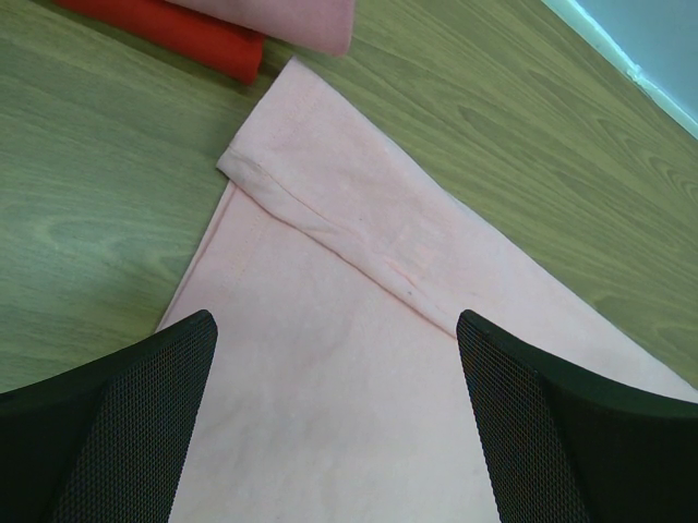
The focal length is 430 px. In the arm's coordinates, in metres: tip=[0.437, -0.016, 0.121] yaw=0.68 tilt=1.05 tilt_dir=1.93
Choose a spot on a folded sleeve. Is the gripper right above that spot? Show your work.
Folded sleeve: at (327, 207)
Spot straight below the gripper: (252, 315)
Offset right in the picture ≈ 0.044 m
Offset up in the picture ≈ 0.065 m
Picture right, in the arm's axes = (cos(yaw), sin(yaw)) = (cos(0.68), sin(0.68)) = (0.778, 0.629)
Picture up, in the arm's axes = (-sin(yaw), cos(yaw)) = (-0.629, 0.778)
Move = offset right × picture right + offset up × picture up = 0.044 × (0.778, 0.629) + 0.065 × (-0.629, 0.778) = (-0.007, 0.078) m
New position = tip + move = (0.437, -0.016) + (-0.007, 0.078) = (0.430, 0.062) m
Length of the move = √((-0.007)² + 0.078²) = 0.078 m
Lined up (within 0.02 m)? 0.078 ≥ 0.02, so no
